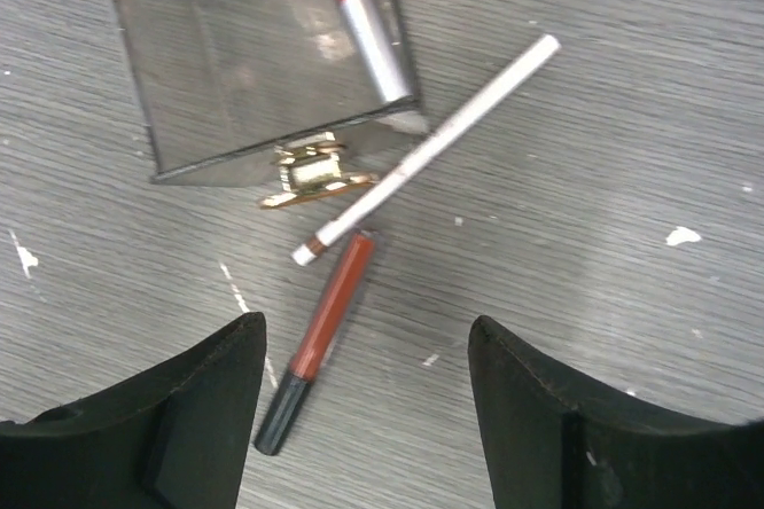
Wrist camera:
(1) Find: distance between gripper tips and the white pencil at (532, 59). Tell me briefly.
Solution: 11.8 cm, roughly.
